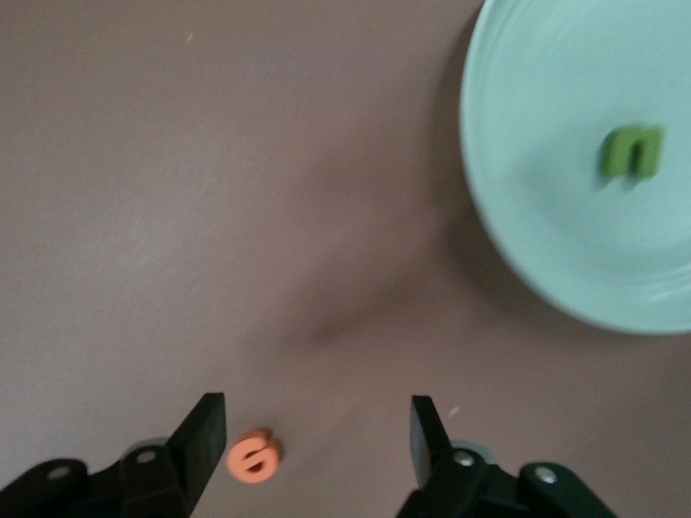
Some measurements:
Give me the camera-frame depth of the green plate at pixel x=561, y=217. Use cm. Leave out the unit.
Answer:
20.0
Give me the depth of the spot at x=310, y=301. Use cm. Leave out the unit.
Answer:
20.8
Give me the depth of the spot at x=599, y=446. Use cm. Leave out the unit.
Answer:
22.9
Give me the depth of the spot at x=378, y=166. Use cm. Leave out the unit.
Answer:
19.7
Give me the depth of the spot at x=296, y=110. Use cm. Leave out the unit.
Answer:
19.2
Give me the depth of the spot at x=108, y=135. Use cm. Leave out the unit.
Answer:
19.1
